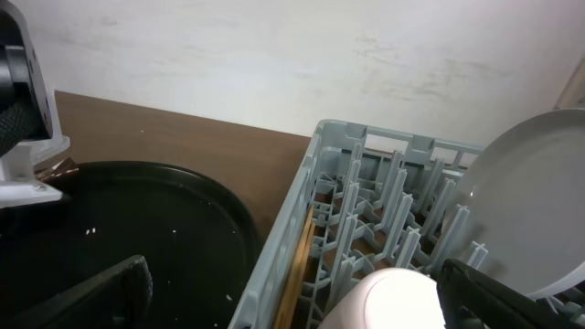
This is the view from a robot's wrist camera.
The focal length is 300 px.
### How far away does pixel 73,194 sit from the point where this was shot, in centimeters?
37.7 centimeters

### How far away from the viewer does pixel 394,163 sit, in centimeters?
39.1 centimeters

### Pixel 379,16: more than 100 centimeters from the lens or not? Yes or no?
No

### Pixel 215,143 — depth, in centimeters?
56.2 centimeters

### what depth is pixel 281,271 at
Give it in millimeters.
224 millimeters

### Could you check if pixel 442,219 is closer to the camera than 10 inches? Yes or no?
No

